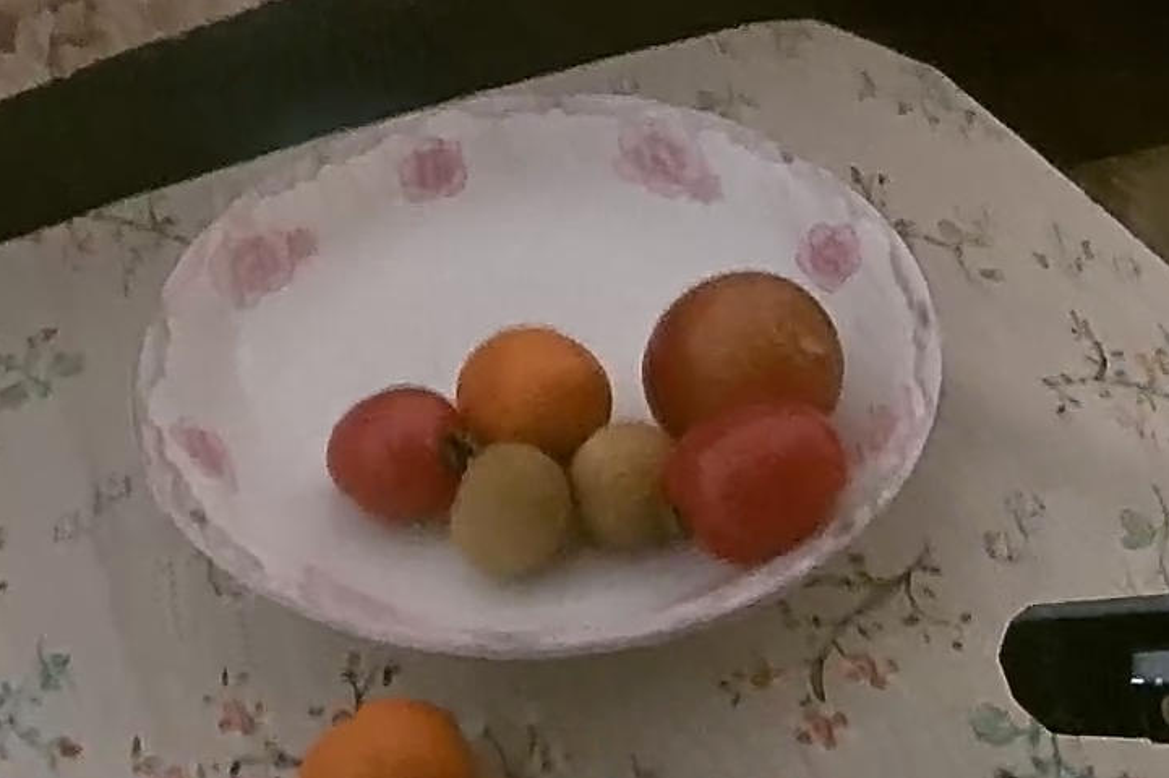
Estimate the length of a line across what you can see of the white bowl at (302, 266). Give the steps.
Actual span ≈ 17.8 cm
Opposite edges: (138, 386), (940, 369)
Apparent span = √((940 − 138)² + (386 − 369)²) = 802 px
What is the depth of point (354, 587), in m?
0.245
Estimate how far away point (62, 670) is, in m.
0.261
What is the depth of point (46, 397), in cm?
31.7
